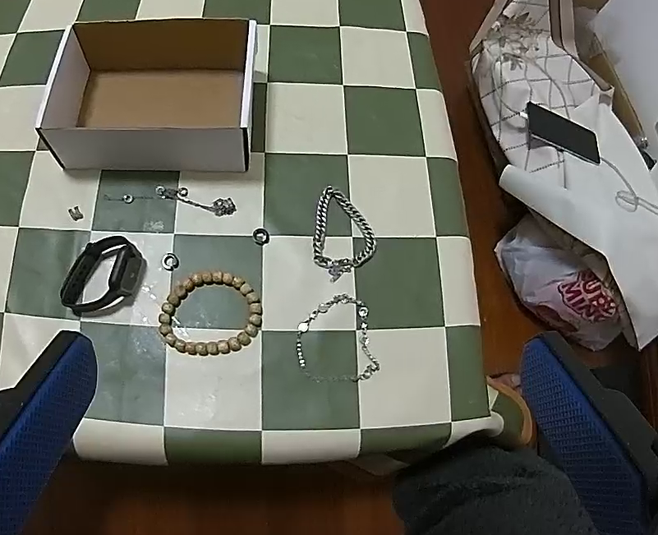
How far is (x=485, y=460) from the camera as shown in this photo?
1.375 ft

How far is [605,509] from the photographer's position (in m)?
0.07

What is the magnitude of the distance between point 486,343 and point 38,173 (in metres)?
0.77

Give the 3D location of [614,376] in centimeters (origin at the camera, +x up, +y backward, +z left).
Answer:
(-23.6, -88.3, -56.4)

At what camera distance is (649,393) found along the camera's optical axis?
0.85 meters

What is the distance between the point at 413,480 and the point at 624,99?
0.82m

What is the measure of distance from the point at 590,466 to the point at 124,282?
1.205ft

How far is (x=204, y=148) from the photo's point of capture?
1.314 ft

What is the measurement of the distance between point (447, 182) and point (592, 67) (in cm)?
68.7

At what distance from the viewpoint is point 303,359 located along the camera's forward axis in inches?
15.77

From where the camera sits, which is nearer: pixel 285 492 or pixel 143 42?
pixel 143 42

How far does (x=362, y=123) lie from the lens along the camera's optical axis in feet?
1.55

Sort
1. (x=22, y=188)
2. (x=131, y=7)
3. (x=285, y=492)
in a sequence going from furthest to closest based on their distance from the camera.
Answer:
(x=285, y=492) > (x=131, y=7) > (x=22, y=188)

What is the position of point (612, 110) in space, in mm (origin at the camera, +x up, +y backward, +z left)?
(284, -843, -558)

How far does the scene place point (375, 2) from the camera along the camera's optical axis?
1.721 ft

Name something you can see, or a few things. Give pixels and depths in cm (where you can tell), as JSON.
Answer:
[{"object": "heavy silver chain", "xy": [342, 232]}, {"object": "open cardboard box", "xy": [148, 146], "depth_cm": 39.3}, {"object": "fine silver chain", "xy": [338, 343]}, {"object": "black band", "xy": [103, 278]}, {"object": "wooden bead bracelet", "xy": [211, 316]}]

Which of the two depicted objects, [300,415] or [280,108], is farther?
[280,108]

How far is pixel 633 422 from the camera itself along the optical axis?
7.6cm
